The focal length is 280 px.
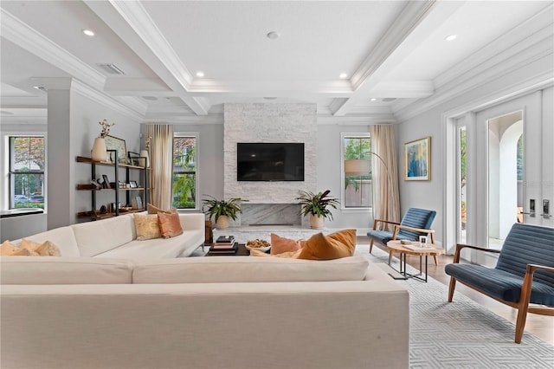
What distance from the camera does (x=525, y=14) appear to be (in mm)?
2559

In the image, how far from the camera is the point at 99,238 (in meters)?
2.87

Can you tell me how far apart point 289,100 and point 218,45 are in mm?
2187

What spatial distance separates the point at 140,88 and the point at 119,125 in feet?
4.33

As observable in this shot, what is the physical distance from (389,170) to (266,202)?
8.83 feet

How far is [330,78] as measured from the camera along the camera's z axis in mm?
4125

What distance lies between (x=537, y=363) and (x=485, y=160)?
8.87 feet

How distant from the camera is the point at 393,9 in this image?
8.18 ft

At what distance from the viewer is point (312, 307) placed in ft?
4.07

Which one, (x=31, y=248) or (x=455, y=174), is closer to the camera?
(x=31, y=248)

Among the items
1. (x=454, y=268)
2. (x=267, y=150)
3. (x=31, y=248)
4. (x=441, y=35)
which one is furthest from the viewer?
(x=267, y=150)

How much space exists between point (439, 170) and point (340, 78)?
222 cm

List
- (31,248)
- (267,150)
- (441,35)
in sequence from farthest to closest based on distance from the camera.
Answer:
(267,150)
(441,35)
(31,248)

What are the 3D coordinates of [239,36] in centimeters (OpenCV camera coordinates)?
(-40, -157, 296)

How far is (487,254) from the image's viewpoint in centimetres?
364

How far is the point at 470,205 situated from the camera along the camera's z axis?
3.96 metres

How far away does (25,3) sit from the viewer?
2.37m

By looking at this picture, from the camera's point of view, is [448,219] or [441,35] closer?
[441,35]

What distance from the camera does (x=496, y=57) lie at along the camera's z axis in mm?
3189

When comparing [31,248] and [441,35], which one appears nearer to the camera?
[31,248]

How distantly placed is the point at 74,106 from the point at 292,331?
4253mm

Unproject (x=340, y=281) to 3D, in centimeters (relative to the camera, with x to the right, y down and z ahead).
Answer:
(31, 48, 137)

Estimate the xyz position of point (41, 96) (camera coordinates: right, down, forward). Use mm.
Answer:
(-3879, -1450, 4586)
